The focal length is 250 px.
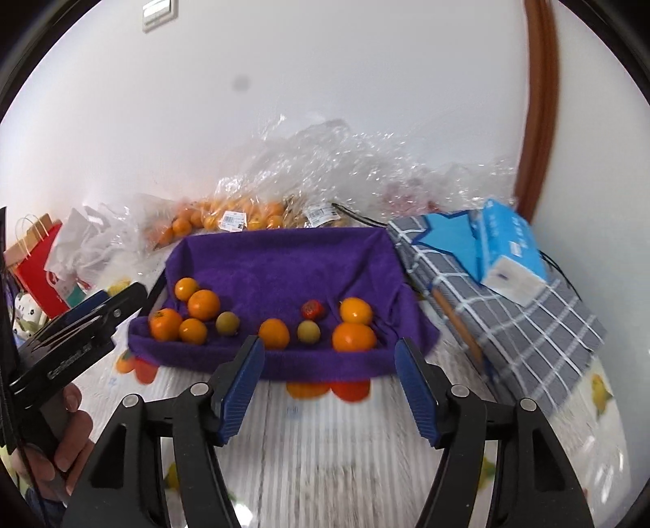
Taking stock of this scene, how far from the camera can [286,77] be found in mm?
342

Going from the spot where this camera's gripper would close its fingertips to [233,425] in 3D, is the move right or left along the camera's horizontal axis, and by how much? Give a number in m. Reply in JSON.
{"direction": "left", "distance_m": 0.034}

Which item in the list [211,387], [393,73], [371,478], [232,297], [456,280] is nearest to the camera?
[211,387]

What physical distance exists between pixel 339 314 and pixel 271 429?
0.144 metres

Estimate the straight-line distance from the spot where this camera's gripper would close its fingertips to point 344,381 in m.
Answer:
0.122

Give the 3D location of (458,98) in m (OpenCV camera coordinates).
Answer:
(0.257, -0.356, 0.355)

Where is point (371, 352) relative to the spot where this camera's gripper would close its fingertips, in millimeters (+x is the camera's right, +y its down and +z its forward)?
(37, 31, 85)

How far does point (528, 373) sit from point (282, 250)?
35.9cm

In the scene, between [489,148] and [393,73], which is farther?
[489,148]

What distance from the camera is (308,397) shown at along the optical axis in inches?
8.65

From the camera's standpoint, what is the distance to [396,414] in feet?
0.660

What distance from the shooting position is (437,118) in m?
0.390

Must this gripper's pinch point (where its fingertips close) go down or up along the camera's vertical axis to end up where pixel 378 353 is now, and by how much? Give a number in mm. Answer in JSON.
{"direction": "down", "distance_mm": 32}

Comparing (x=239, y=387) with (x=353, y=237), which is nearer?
(x=239, y=387)

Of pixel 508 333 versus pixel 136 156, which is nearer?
pixel 508 333

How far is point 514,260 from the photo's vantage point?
0.235 meters

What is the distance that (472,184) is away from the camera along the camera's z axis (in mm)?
432

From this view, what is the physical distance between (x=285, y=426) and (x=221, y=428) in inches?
6.43

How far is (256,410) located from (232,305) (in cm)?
14.0

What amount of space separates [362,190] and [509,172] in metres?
0.381

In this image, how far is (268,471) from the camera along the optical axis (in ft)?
0.536

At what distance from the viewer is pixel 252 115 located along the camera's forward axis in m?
0.386

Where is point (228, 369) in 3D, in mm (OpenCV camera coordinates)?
(-38, 35, 85)

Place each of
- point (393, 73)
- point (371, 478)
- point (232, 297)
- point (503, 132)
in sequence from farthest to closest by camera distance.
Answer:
point (503, 132) > point (393, 73) > point (232, 297) > point (371, 478)

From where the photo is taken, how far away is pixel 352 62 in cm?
32.6

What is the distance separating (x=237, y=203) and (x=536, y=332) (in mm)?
524

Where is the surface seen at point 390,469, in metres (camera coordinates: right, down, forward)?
(0.052, 0.164, 0.162)
